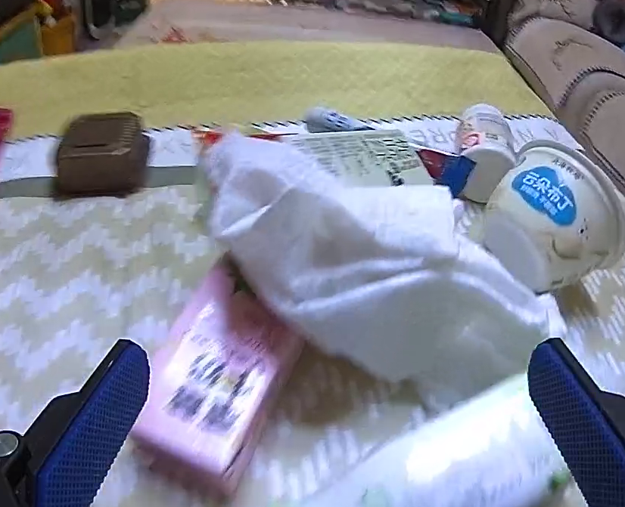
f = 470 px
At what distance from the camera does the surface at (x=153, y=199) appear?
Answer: 29.0 cm.
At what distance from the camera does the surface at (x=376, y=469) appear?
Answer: 14.6 cm.
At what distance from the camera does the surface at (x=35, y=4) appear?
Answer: 160.3 cm.
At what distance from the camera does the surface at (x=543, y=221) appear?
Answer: 22.4 cm.
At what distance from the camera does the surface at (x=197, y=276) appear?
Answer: 25.2 cm.
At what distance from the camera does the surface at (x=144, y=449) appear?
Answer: 16.8 cm.
